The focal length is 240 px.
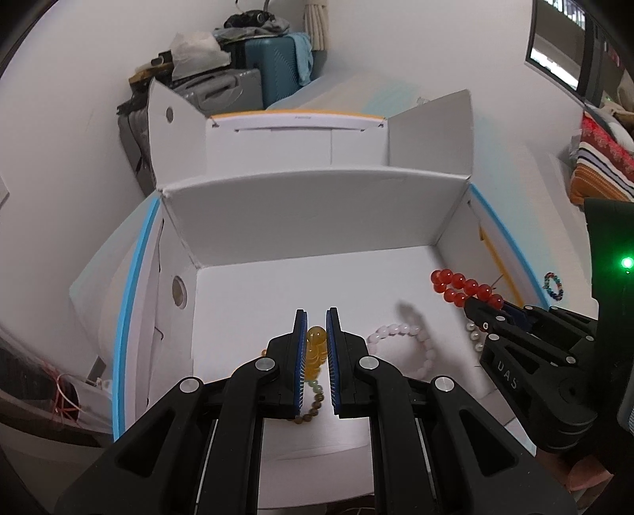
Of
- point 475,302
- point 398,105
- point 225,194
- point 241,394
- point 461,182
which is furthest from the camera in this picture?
point 398,105

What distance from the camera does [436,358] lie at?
9.04 inches

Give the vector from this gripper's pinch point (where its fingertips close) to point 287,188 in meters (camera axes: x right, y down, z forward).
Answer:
(-0.025, -0.101, 0.085)

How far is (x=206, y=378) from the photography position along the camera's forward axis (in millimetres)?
206

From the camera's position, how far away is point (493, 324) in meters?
0.12

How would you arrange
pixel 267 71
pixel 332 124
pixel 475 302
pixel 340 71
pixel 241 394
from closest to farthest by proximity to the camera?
pixel 241 394, pixel 475 302, pixel 332 124, pixel 267 71, pixel 340 71

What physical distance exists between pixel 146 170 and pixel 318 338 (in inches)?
28.54

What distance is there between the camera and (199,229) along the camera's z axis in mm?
231

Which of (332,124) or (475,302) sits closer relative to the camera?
(475,302)

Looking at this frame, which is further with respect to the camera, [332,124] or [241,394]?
[332,124]

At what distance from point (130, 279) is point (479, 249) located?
335 mm

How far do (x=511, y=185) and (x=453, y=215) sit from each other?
18.59 inches

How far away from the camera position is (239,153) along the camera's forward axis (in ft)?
1.27

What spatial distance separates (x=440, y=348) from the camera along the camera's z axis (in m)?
0.24

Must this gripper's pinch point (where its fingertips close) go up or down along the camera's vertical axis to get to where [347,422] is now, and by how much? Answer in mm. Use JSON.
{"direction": "down", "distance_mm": 117}

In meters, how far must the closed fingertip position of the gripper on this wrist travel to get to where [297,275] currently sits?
0.15

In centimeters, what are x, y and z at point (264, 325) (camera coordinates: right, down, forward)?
(-5.3, 6.8, 24.5)

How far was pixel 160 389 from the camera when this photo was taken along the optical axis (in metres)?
0.14

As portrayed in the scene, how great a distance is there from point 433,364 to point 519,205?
0.52 meters

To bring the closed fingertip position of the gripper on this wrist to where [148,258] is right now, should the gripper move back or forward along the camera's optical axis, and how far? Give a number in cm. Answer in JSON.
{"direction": "forward", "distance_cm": 2.7}

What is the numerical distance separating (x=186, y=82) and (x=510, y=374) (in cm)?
84.1

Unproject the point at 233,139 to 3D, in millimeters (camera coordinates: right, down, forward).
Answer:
(-143, -215, 377)

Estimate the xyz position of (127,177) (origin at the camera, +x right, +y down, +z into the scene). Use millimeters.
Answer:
(-616, -273, 590)

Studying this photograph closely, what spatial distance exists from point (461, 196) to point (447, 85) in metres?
1.03

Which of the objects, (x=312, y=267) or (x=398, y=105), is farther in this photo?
(x=398, y=105)

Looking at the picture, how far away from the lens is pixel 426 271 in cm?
29.9

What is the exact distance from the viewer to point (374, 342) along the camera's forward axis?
24.0 centimetres
